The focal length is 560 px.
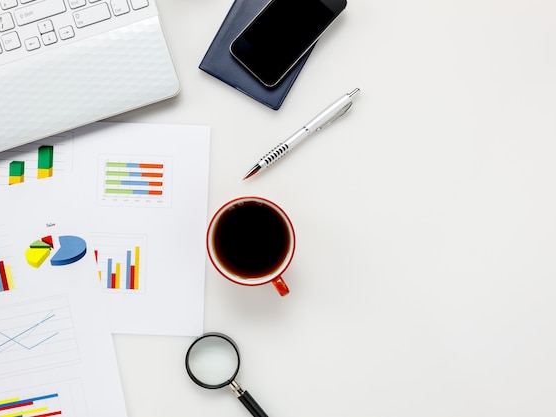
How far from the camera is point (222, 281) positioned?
2.45ft

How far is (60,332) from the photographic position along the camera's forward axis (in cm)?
74

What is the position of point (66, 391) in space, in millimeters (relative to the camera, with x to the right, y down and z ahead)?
(-279, 241, 742)

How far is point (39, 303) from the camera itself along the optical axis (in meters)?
0.74

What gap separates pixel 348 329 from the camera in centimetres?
75

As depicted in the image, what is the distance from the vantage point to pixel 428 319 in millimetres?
755

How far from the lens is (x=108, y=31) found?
70 centimetres

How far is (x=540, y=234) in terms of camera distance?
0.77m

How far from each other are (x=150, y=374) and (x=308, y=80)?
44cm

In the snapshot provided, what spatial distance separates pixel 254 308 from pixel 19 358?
0.32 meters

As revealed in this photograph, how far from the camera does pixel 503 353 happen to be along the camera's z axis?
760mm

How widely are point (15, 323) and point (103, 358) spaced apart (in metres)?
0.12

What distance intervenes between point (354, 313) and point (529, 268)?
9.7 inches

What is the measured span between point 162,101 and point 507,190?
1.57 feet

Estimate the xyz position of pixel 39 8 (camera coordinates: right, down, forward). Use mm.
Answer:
(-290, -243, 686)

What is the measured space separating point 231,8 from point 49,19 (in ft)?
0.74

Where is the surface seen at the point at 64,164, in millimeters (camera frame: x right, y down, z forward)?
(-280, -58, 739)

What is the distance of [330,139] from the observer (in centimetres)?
75
